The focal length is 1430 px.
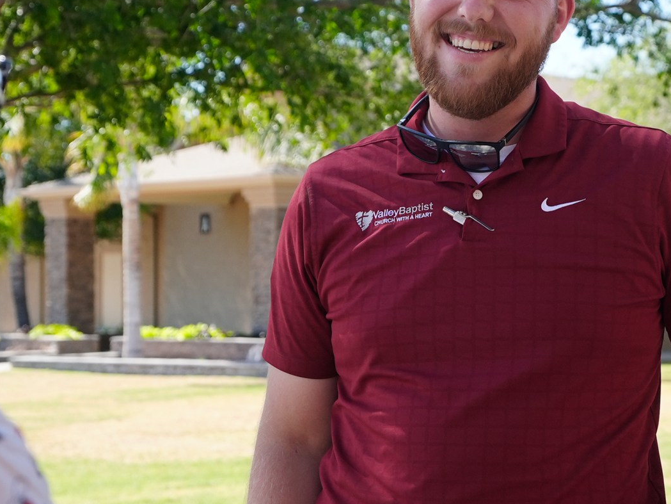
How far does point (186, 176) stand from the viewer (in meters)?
35.1

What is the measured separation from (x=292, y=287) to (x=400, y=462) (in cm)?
44

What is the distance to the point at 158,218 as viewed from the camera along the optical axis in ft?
127

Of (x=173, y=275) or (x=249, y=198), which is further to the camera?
(x=173, y=275)

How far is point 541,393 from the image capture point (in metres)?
2.30

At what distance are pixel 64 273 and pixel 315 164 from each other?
119ft

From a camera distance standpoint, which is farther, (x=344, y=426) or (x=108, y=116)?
(x=108, y=116)

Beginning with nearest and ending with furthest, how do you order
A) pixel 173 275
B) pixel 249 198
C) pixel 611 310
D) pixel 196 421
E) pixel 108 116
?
1. pixel 611 310
2. pixel 108 116
3. pixel 196 421
4. pixel 249 198
5. pixel 173 275

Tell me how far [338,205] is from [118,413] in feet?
59.2

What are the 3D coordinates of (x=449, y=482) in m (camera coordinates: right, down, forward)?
(0.18, 0.37, 2.31)

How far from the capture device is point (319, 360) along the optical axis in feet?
8.63

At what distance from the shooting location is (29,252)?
138ft

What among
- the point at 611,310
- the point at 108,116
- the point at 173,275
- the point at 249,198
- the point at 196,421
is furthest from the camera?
the point at 173,275

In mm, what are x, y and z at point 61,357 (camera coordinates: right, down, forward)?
(-6234, 2387, 32531)

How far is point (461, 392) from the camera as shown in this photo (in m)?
2.33

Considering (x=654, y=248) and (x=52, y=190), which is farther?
(x=52, y=190)

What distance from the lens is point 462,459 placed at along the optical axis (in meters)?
2.31

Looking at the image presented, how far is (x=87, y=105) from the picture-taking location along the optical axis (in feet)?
28.2

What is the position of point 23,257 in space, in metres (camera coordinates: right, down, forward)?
(-8.93, 0.15, 41.18)

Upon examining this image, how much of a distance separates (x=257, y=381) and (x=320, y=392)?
928 inches

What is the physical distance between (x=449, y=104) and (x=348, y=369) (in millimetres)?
507

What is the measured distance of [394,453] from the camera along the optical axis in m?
2.37

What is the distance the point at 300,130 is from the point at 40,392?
1582 cm
